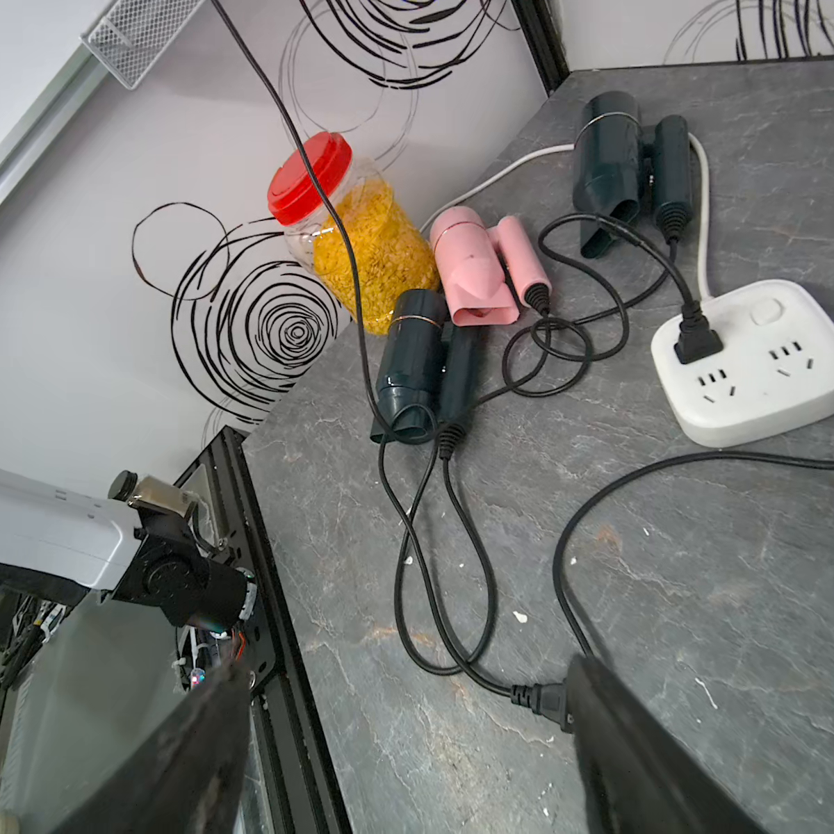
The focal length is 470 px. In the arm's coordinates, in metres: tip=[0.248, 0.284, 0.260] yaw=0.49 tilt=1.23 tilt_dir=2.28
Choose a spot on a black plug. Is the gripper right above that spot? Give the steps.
Black plug: at (698, 340)
Spot straight below the gripper: (652, 785)
Gap right in the image ≈ 0.109 m
Gap up in the image ≈ 0.221 m
Image right, in the arm's axes = (cos(yaw), sin(yaw)) = (cos(0.49), sin(0.49)) = (0.882, 0.471)
Image up, in the arm's axes = (-sin(yaw), cos(yaw)) = (-0.471, 0.882)
Move = gap right × image right + gap up × image up = 0.109 × (0.882, 0.471) + 0.221 × (-0.471, 0.882) = (-0.008, 0.246) m
Target = tip + move = (0.248, 0.284) + (-0.008, 0.246) = (0.240, 0.530) m
Length of the move = √((-0.008)² + 0.246²) = 0.246 m
Lined up (within 0.02 m)? 0.246 ≥ 0.02, so no
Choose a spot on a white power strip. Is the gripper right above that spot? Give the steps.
White power strip: at (777, 380)
Spot straight below the gripper: (652, 785)
Gap right in the image ≈ 0.138 m
Gap up in the image ≈ 0.182 m
Image right, in the arm's axes = (cos(yaw), sin(yaw)) = (cos(0.49), sin(0.49)) = (0.882, 0.471)
Image up, in the arm's axes = (-sin(yaw), cos(yaw)) = (-0.471, 0.882)
Move = gap right × image right + gap up × image up = 0.138 × (0.882, 0.471) + 0.182 × (-0.471, 0.882) = (0.036, 0.226) m
Target = tip + move = (0.248, 0.284) + (0.036, 0.226) = (0.284, 0.510) m
Length of the move = √(0.036² + 0.226²) = 0.229 m
Lined up (within 0.02 m)? 0.229 ≥ 0.02, so no
